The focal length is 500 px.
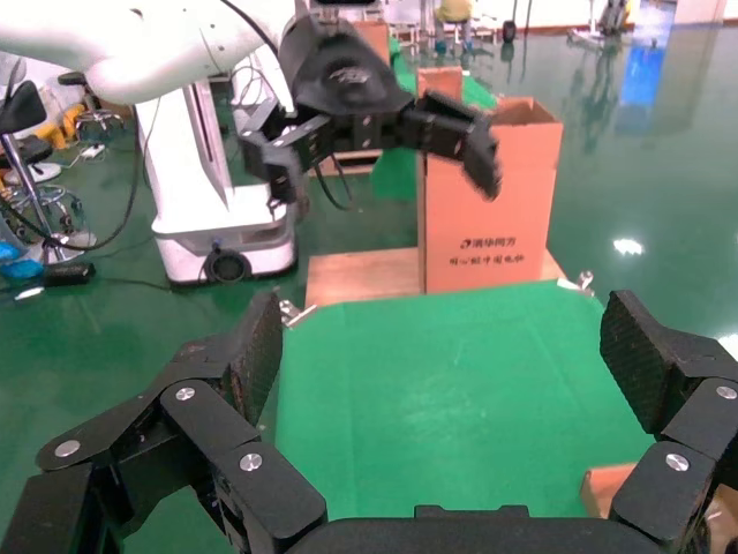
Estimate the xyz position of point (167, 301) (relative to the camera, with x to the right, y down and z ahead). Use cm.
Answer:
(-94.1, 11.8, 245.4)

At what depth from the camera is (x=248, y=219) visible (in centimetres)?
226.7

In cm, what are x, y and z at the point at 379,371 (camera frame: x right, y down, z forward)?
(1.9, 15.2, 81.4)

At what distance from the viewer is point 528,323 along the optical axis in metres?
0.872

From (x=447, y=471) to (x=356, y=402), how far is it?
18.1 centimetres

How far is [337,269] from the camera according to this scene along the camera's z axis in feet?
7.886

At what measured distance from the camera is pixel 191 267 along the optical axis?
244.2 centimetres

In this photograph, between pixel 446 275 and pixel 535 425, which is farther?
pixel 446 275

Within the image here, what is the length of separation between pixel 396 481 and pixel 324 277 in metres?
1.750

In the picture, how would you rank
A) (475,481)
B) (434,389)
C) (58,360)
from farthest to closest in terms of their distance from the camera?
(58,360) → (434,389) → (475,481)

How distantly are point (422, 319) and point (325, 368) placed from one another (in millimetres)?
202

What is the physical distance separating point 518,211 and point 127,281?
201.5 centimetres

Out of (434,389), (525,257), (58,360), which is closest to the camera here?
(434,389)

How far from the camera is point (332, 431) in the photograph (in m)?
0.721

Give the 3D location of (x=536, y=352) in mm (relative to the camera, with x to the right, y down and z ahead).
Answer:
(278, 125, 809)

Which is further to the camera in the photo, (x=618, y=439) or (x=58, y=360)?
(x=58, y=360)

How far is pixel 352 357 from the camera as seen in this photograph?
84.6 cm

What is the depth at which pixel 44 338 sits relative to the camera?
231.9 centimetres

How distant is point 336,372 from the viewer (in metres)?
0.822

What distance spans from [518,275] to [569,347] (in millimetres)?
862

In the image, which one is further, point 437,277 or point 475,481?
point 437,277

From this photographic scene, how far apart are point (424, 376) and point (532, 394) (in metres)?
0.166

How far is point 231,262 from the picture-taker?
7.899ft
